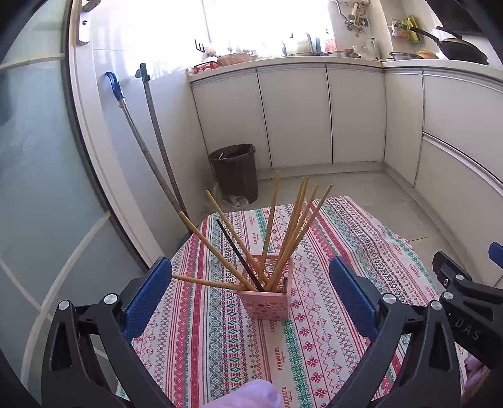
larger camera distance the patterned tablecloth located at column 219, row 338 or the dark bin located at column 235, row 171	the dark bin
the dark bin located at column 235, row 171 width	22.0 cm
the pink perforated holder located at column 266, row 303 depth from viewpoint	24.9 cm
